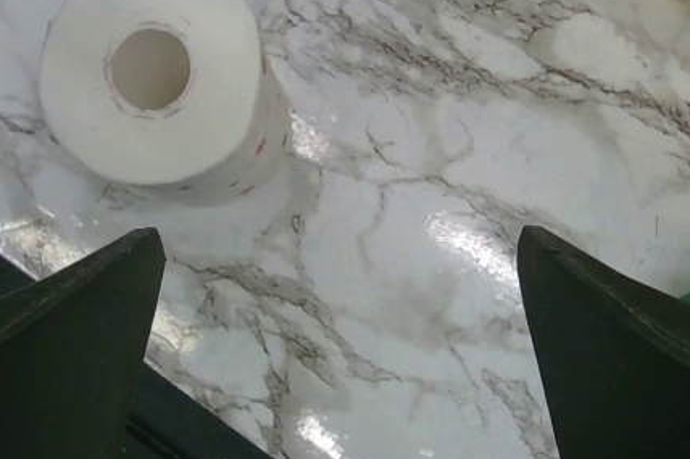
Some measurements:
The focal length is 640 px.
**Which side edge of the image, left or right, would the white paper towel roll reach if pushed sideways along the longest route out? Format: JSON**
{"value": "right"}

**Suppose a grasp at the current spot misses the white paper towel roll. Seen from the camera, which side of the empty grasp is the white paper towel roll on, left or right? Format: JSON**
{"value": "left"}

